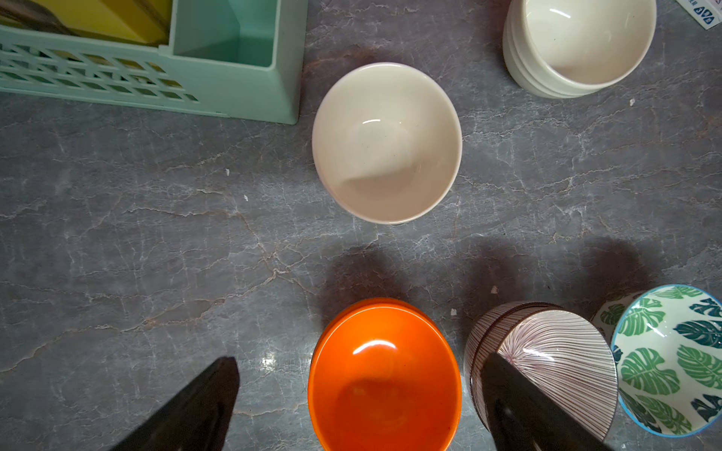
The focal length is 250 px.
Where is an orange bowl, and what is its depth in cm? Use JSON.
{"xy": [384, 379], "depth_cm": 22.5}
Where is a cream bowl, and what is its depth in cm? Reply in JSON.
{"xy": [387, 129], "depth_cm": 24.1}
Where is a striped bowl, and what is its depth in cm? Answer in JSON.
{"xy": [552, 345], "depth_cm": 22.7}
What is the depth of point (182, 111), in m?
0.24
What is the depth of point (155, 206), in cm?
24.0
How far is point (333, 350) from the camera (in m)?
0.20
